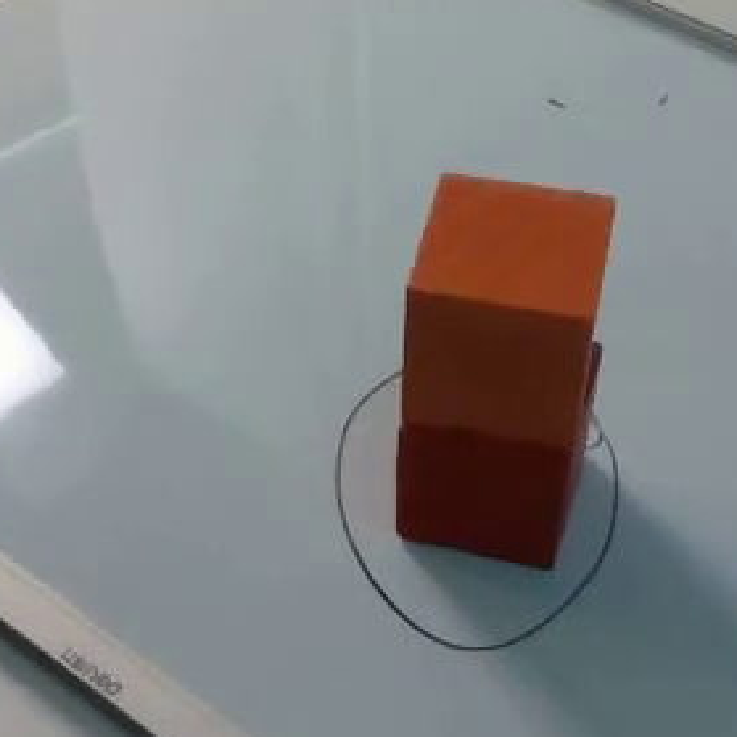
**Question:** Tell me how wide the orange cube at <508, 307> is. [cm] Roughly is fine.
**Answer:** 5

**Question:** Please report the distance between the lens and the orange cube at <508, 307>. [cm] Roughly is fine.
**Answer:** 41

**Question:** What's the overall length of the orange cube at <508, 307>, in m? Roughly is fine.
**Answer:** 0.07

